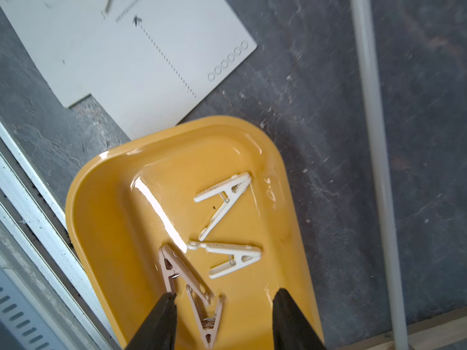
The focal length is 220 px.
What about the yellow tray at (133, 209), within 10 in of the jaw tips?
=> Yes.
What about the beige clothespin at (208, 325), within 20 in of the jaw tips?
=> Yes.
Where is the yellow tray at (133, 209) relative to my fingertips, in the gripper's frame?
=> Left 3.6 in / down 1.2 in / forward 4.9 in.
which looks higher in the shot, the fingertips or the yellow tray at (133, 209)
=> The yellow tray at (133, 209).
